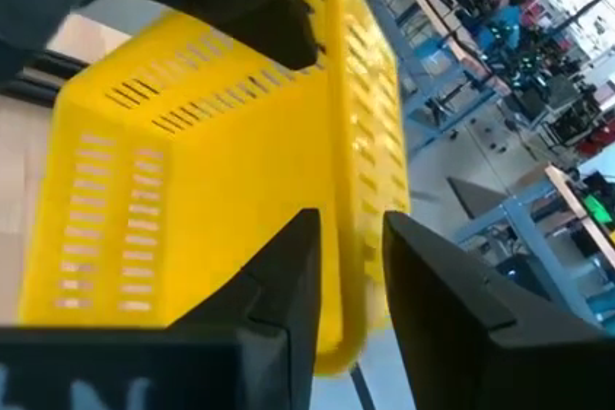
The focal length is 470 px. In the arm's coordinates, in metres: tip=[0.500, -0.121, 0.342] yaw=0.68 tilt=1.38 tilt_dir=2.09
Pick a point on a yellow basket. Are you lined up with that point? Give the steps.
Yellow basket: at (210, 140)
Going straight down, the gripper lands at: (336, 247)
Offset right in the picture ≈ -0.012 m
Offset up in the picture ≈ 0.118 m
Picture right, in the arm's axes = (cos(yaw), sin(yaw)) = (cos(0.68), sin(0.68)) = (0.778, 0.629)
Picture up, in the arm's axes = (-sin(yaw), cos(yaw)) = (-0.629, 0.778)
Move = offset right × picture right + offset up × picture up = -0.012 × (0.778, 0.629) + 0.118 × (-0.629, 0.778) = (-0.084, 0.084) m
Target = tip + move = (0.500, -0.121) + (-0.084, 0.084) = (0.416, -0.037) m
Length of the move = √((-0.084)² + 0.084²) = 0.119 m
Lined up (within 0.02 m)? 0.119 ≥ 0.02, so no
